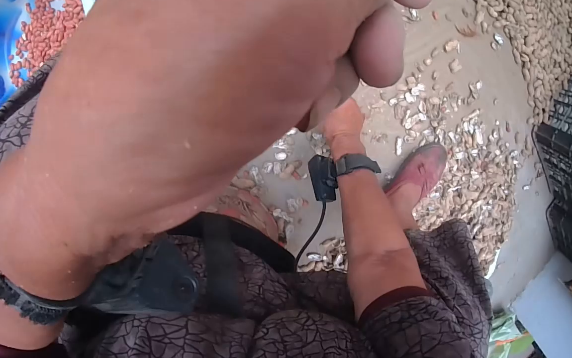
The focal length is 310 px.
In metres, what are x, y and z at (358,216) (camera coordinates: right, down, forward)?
(0.088, 0.046, 0.368)

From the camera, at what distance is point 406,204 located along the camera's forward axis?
0.53 metres

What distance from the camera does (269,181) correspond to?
0.58m

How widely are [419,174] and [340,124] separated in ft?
0.71

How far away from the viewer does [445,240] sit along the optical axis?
0.40m

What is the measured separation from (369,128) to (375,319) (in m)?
0.39

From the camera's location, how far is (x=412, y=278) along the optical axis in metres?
0.29

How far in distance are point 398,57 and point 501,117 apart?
0.71 m

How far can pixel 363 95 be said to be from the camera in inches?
21.53

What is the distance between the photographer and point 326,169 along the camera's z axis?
437mm

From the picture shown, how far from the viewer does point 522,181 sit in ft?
2.16

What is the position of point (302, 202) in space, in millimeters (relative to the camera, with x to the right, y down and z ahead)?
(33, 47, 608)

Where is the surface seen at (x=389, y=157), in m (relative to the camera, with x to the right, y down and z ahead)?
(0.210, -0.040, 0.595)

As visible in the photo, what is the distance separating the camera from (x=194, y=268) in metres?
0.31

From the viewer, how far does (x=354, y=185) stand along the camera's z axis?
15.62 inches
